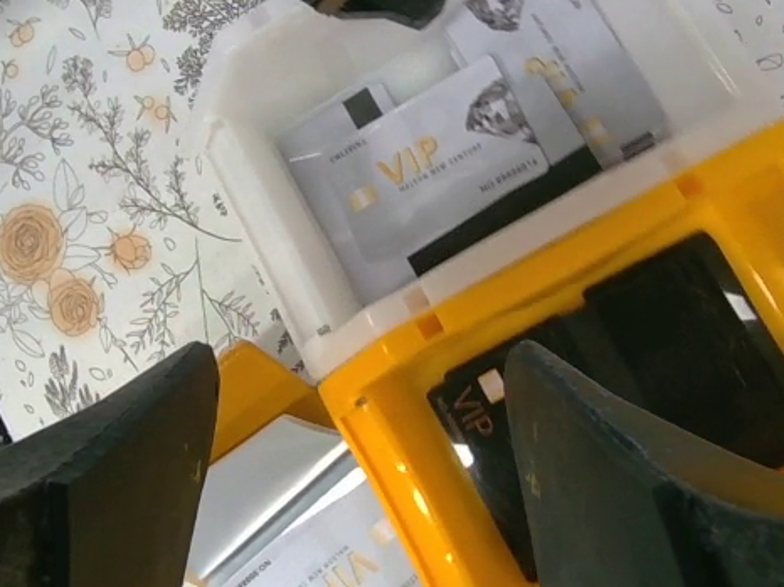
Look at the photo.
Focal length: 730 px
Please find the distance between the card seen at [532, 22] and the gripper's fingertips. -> 0.207 metres
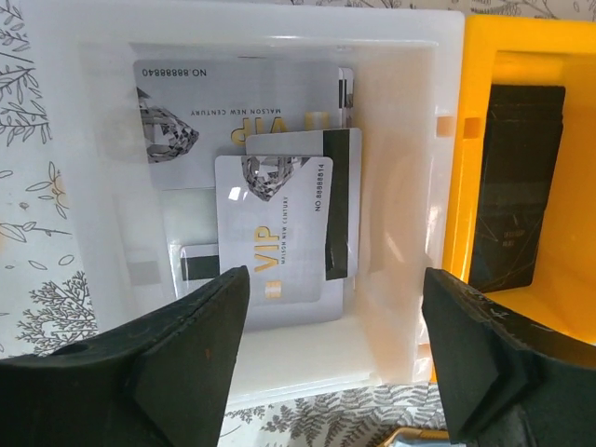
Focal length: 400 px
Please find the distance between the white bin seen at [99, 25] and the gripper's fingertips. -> 0.105 metres
